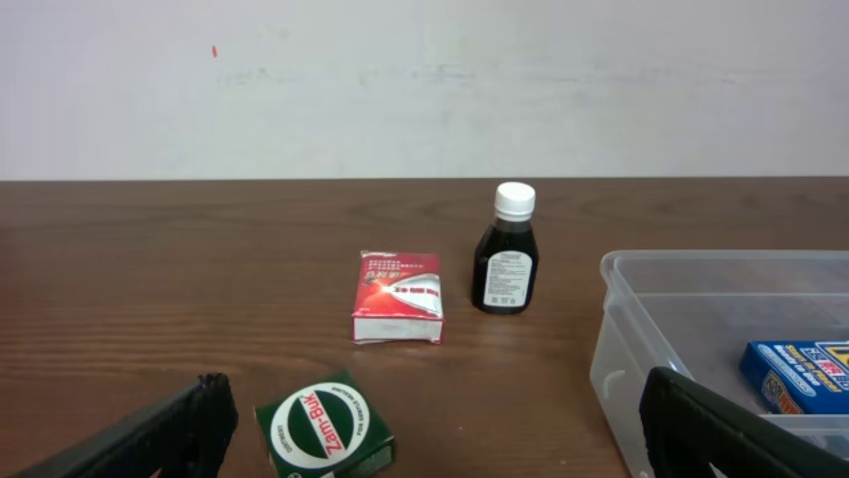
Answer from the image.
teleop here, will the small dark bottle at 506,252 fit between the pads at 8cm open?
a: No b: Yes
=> b
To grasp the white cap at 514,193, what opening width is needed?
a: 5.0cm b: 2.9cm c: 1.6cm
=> b
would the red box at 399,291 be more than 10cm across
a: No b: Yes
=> a
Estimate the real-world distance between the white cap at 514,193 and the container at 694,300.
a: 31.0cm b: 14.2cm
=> b
